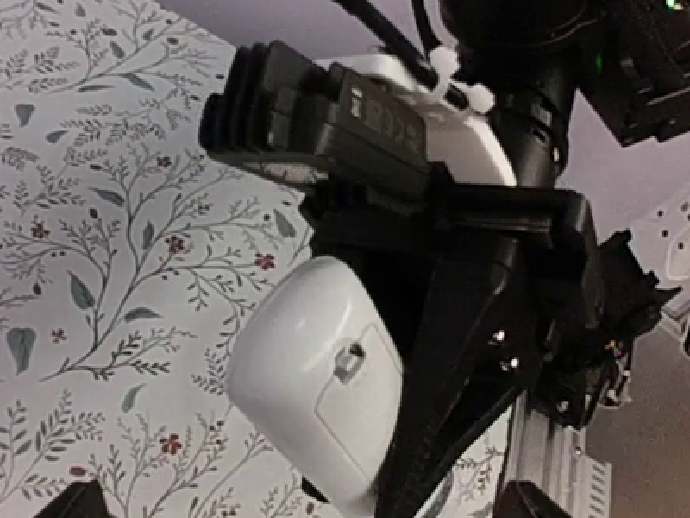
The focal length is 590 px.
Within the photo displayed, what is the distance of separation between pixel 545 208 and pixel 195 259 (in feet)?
1.100

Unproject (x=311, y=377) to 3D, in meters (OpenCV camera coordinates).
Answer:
(-0.008, 0.027, 0.134)

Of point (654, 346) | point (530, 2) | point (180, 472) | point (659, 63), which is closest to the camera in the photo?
point (530, 2)

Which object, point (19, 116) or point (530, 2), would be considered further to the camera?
point (19, 116)

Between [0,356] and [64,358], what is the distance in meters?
0.042

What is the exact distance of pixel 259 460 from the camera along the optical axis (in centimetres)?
37.1

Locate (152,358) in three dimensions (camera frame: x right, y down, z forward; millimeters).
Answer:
(-128, 68, 378)

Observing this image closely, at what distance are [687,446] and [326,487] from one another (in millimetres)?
628

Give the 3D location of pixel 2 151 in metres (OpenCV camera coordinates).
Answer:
(-0.276, -0.084, 0.413)

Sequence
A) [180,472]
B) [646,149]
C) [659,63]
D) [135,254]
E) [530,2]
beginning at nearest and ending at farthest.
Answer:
[530,2] → [659,63] → [180,472] → [135,254] → [646,149]

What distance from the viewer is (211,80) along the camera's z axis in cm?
59.9

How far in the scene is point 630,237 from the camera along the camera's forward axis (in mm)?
499

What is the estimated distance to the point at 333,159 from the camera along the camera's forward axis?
4.59 inches

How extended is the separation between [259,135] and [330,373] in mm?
58

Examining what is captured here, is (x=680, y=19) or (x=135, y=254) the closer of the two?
(x=680, y=19)

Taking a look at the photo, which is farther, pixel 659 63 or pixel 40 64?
pixel 40 64

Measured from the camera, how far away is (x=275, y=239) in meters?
0.500

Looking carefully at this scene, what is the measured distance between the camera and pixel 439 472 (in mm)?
168

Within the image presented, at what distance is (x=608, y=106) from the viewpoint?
0.758 feet

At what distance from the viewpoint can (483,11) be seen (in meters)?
0.180

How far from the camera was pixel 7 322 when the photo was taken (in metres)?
0.339

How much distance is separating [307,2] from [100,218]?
0.396 metres

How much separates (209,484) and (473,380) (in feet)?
0.744
